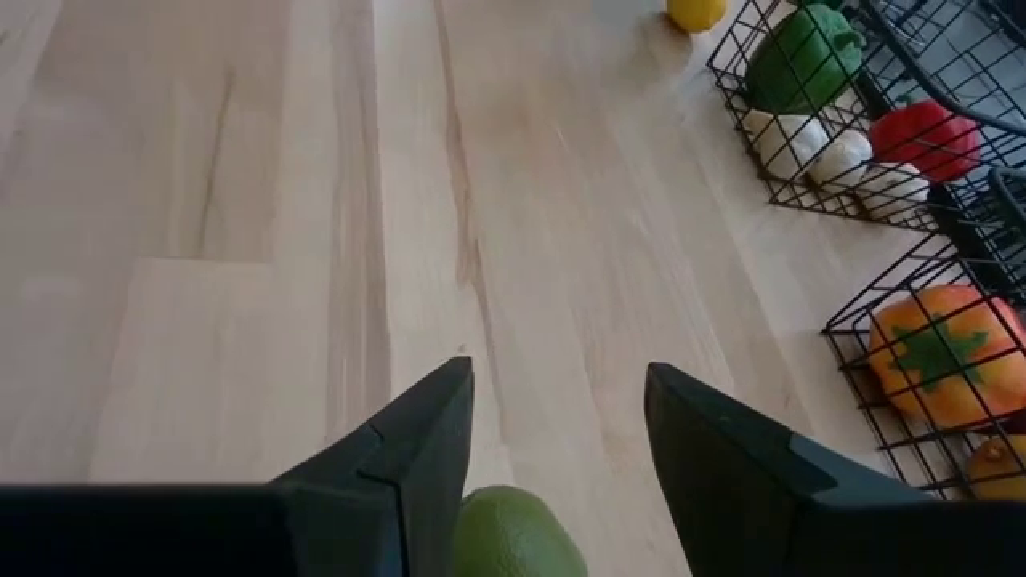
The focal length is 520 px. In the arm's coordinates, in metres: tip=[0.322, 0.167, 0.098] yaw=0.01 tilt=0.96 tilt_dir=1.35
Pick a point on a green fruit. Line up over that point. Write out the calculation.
Green fruit: pixel (515, 544)
Spot straight below the gripper: (450, 488)
Error right in the image ≈ 0.013 m
Error up in the image ≈ -0.023 m
Image right, in the arm's axes = (cos(yaw), sin(yaw)) = (cos(0.01), sin(0.01)) = (1.000, 0.010)
Image up, in the arm's axes = (-sin(yaw), cos(yaw)) = (-0.010, 1.000)
Move = error right · image right + error up · image up = 0.013 · (1.000, 0.010) + (-0.023) · (-0.010, 1.000) = (0.013, -0.023) m
Goal = tip + move = (0.322, 0.167) + (0.013, -0.023) = (0.335, 0.144) m
Length of the move = √(0.013² + (-0.023)²) = 0.026 m
Already lined up (within 0.02 m)? 0.026 ≥ 0.02, so no
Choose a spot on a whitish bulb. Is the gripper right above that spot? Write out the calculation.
Whitish bulb: pixel (789, 135)
Spot straight below the gripper: (450, 488)
Error right in the image ≈ 0.236 m
Error up in the image ≈ 0.267 m
Image right, in the arm's axes = (cos(yaw), sin(yaw)) = (cos(0.01), sin(0.01)) = (1.000, 0.010)
Image up, in the arm's axes = (-sin(yaw), cos(yaw)) = (-0.010, 1.000)
Move = error right · image right + error up · image up = 0.236 · (1.000, 0.010) + 0.267 · (-0.010, 1.000) = (0.233, 0.269) m
Goal = tip + move = (0.322, 0.167) + (0.233, 0.269) = (0.555, 0.436) m
Length of the move = √(0.233² + 0.269²) = 0.356 m
Lined up (within 0.02 m)? 0.356 ≥ 0.02, so no
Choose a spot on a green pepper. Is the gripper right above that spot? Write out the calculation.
Green pepper: pixel (807, 58)
Spot straight below the gripper: (450, 488)
Error right in the image ≈ 0.251 m
Error up in the image ≈ 0.333 m
Image right, in the arm's axes = (cos(yaw), sin(yaw)) = (cos(0.01), sin(0.01)) = (1.000, 0.010)
Image up, in the arm's axes = (-sin(yaw), cos(yaw)) = (-0.010, 1.000)
Move = error right · image right + error up · image up = 0.251 · (1.000, 0.010) + 0.333 · (-0.010, 1.000) = (0.248, 0.336) m
Goal = tip + move = (0.322, 0.167) + (0.248, 0.336) = (0.570, 0.503) m
Length of the move = √(0.248² + 0.336²) = 0.418 m
Lined up (within 0.02 m)? 0.418 ≥ 0.02, so no
